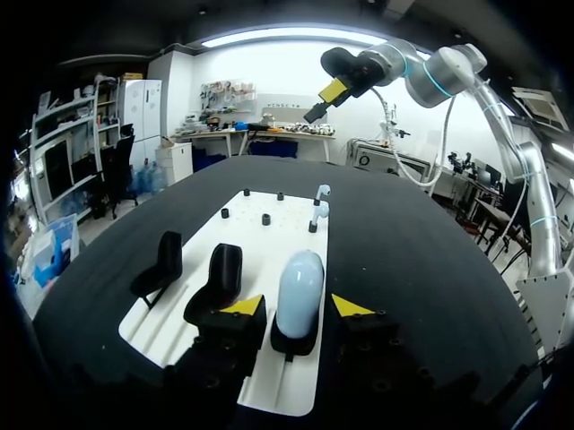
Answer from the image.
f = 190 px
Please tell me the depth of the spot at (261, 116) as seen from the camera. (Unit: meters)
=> 2.721 m
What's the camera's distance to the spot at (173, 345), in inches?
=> 3.7 in
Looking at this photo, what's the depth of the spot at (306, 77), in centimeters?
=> 234.6 cm
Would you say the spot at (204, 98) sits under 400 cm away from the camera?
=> yes
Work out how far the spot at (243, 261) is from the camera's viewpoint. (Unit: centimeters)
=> 18.2 cm
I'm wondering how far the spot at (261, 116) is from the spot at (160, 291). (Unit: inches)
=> 127.2 in
